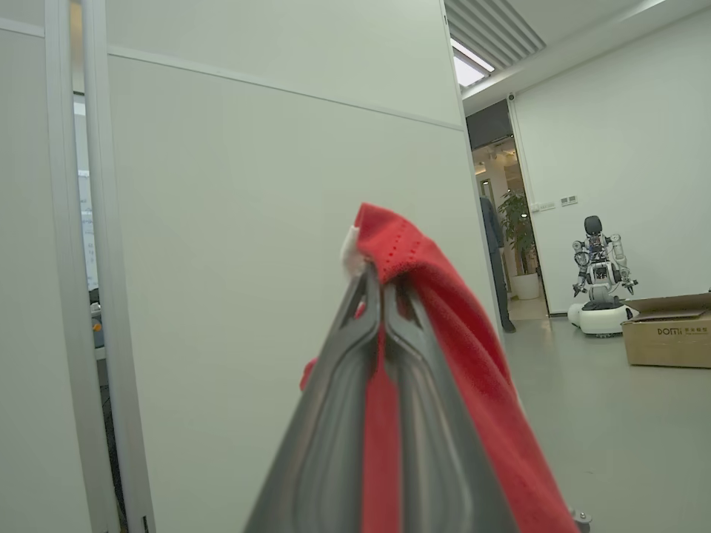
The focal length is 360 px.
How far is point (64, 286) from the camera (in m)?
0.504
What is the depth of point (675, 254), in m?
3.073
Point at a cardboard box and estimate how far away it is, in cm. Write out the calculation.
Position in the image: (686, 332)
Endpoints: (684, 295), (689, 366)
Size in the image = sqrt((689 - 684)**2 + (366 - 295)**2) = 71 px
Real size ~ 43.8 cm
Distance = focal length * real size / size in the image = 360 * 43.8 / 71 = 222.1 cm
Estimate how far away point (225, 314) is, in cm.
64.6
